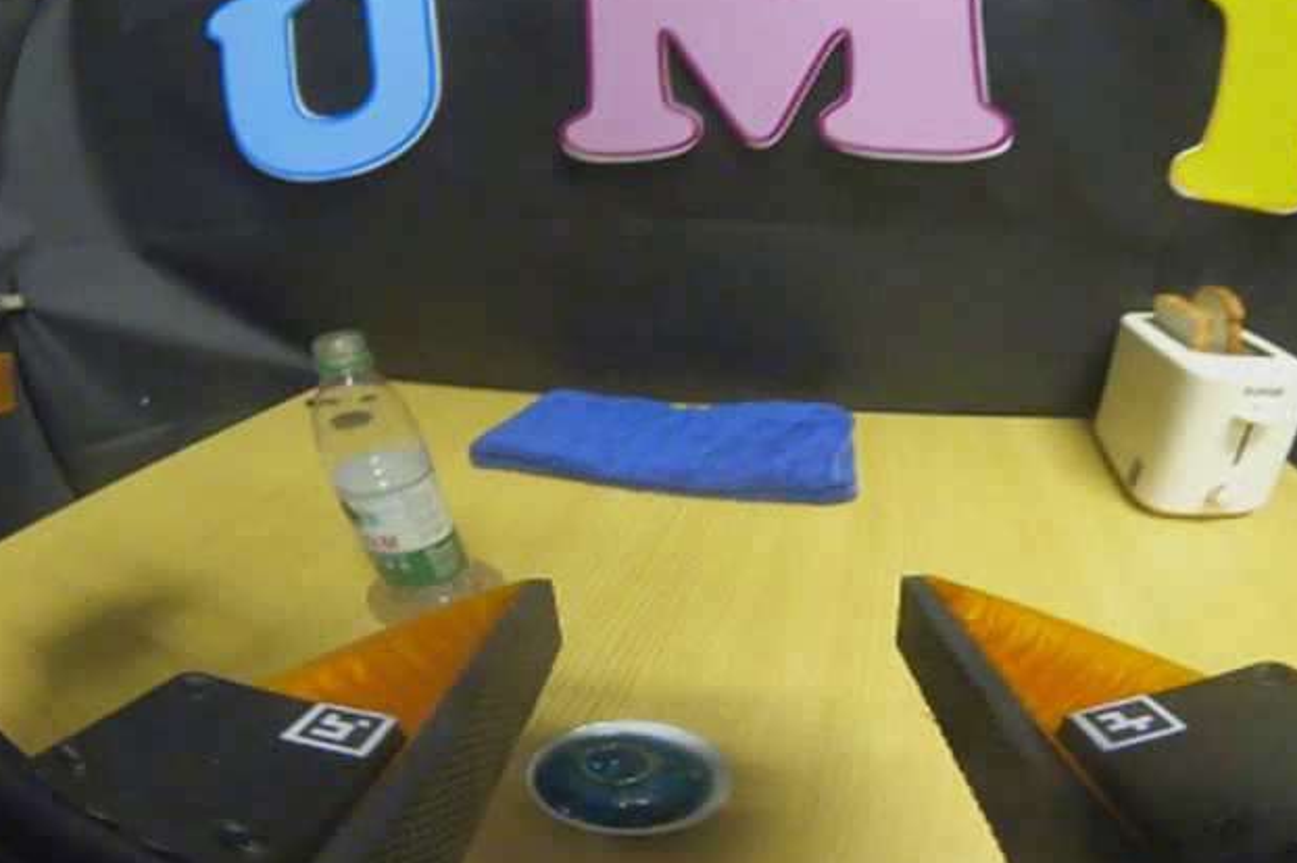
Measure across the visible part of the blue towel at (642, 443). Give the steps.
True size ≈ 34.0 cm
Edge pixels: (485, 435), (852, 454)
Size in pixels = √((852 - 485)² + (454 - 435)²) = 367 px
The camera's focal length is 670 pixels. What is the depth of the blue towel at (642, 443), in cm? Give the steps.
Distance = focal length · true size / size in pixels = 670 · 34.0 / 367 = 62.1 cm
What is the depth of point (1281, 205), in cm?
46.3
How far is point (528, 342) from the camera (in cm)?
69.1
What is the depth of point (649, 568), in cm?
45.3
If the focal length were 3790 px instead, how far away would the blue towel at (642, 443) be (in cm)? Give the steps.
Distance = focal length · true size / size in pixels = 3790 · 34.0 / 367 = 351.1 cm
